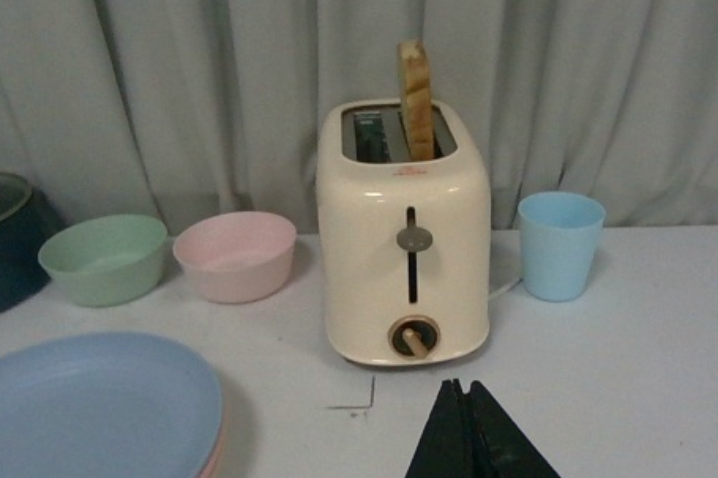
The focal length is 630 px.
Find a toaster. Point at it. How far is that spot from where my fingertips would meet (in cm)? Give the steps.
Where the fingertips would meet: pixel (435, 393), depth ≈ 10.0 cm
Toaster: pixel (404, 224), depth ≈ 43.4 cm
Ahead = object depth − fingertip depth = 43.4 − 10.0 = 33.4 cm
Right of the fingertips ≈ 0.5 cm
Down from the fingertips ≈ -4.1 cm
Straight-line distance = √(ahead² + right² + down²) = √(33.4² + 0.5² + (-4.1)²) = 33.7 cm
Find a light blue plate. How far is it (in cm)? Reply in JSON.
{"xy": [32, 469], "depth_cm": 41.8}
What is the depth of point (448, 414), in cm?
8.8
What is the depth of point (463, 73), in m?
0.587
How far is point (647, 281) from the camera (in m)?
0.611
